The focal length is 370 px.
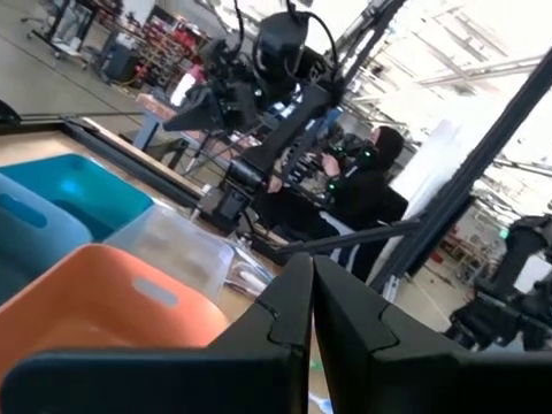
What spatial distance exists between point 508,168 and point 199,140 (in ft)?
12.20

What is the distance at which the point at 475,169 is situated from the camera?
73.1cm

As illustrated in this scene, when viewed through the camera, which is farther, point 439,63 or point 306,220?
point 439,63

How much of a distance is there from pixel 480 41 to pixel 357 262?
3.02 meters

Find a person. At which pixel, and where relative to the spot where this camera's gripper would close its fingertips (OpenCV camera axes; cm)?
(370,173), offset (48.4, -19.6, 183.4)

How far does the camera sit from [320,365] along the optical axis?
52.5 cm

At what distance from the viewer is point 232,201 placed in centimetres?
77.4

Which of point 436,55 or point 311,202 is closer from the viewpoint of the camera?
point 311,202

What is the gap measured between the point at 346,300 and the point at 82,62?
5.46 metres

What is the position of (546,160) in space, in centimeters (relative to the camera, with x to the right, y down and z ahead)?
(294.9, -50.7, 403.2)

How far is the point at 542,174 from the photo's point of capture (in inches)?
153.42

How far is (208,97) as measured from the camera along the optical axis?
0.51 m

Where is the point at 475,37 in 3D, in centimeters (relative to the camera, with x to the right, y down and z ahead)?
(203.1, -172.7, 378.0)

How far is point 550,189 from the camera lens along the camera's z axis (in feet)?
12.82

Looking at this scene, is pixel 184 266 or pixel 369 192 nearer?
pixel 184 266

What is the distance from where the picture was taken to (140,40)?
4.42 metres

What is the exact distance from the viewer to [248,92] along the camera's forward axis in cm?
50.5

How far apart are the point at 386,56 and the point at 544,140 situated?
199.4 cm
